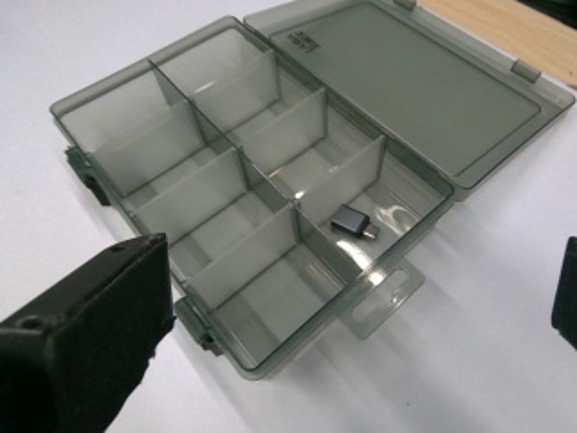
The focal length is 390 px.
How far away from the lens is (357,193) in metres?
0.233

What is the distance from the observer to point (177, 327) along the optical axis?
20.9cm

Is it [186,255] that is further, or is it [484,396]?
[186,255]

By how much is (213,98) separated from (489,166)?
0.564 feet

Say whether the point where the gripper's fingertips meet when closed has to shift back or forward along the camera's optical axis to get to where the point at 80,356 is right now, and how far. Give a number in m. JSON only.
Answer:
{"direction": "back", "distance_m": 0.049}

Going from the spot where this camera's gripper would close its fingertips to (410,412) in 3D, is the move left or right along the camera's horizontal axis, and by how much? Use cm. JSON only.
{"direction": "right", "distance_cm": 3.8}

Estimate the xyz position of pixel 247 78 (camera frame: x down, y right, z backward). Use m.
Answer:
(-0.087, -0.025, -0.250)

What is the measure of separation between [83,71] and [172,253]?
185 millimetres

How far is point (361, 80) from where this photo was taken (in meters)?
0.280

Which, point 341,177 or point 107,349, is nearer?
point 107,349

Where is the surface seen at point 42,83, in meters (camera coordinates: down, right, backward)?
(-0.102, -0.188, -0.316)

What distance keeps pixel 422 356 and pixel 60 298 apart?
0.170 metres

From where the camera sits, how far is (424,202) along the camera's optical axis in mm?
227

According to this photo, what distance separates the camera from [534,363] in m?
0.181

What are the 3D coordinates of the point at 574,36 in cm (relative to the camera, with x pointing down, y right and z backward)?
(-15.5, 24.5, -31.4)

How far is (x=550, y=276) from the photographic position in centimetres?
20.0

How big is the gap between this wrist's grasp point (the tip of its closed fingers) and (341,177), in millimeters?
99

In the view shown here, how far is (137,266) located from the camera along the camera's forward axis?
0.077 m

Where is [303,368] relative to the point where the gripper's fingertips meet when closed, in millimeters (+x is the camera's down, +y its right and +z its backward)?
(68, -11, -81)

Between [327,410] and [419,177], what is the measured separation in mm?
127

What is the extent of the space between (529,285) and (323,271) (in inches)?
4.36

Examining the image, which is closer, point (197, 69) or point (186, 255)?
point (186, 255)

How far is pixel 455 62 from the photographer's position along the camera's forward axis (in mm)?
280

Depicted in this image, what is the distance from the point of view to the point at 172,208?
0.211 metres

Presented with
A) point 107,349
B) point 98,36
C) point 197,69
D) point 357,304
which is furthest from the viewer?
point 98,36

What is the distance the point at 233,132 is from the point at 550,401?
235 millimetres

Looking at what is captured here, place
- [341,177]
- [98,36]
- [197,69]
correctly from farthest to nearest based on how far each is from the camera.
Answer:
[98,36], [197,69], [341,177]
